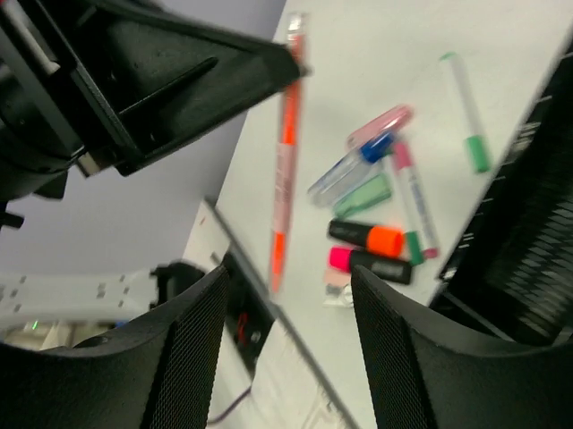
- Depth-wise, which is further back, the green-tipped white pen @ column 466, row 112 or the blue-capped bottle @ column 354, row 169?
- The blue-capped bottle.
- Ranking the point at column 320, row 206 and the point at column 189, row 350 by distance from the camera, which comes out farther?
- The point at column 320, row 206.
- Find the distance between the orange highlighter @ column 369, row 236 and the green-tipped white pen @ column 466, row 112. In cm, please.
- 14.5 cm.
- At what distance from the camera does the point at column 508, row 28 appear, in cm?
- 28.9 cm.
- distance the blue-capped bottle @ column 354, row 169 and the point at column 354, row 184
In cm, please.
- 2.0 cm.
